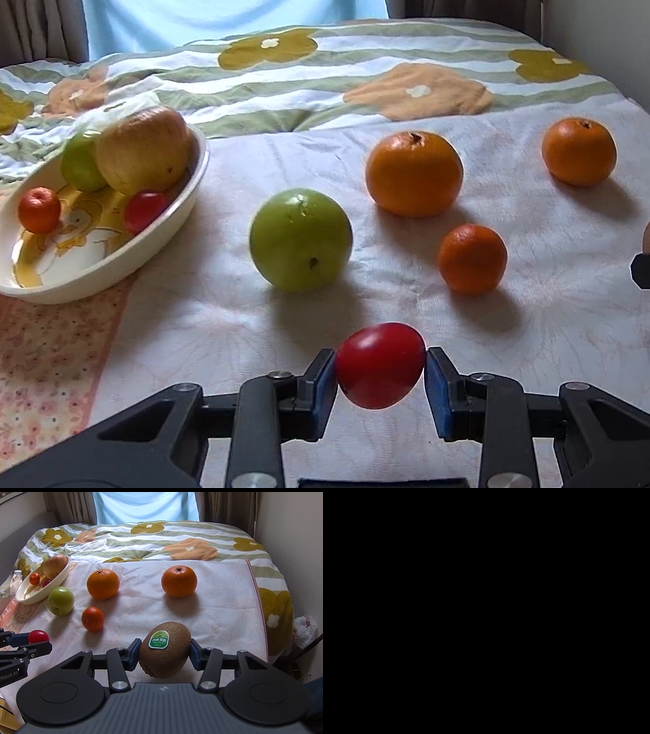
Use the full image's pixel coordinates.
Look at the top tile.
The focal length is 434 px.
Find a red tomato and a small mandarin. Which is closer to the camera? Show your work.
Red tomato: at (381, 363), depth ≈ 13.1 cm
Small mandarin: at (472, 250), depth ≈ 21.4 cm
Compare the depths: 13.1 < 21.4
Answer: red tomato
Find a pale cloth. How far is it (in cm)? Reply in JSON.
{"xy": [566, 323], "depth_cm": 21.3}
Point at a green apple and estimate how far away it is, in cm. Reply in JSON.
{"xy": [301, 238], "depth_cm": 20.6}
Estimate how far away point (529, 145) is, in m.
0.335
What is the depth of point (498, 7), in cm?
127.8
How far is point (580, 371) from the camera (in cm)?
19.2
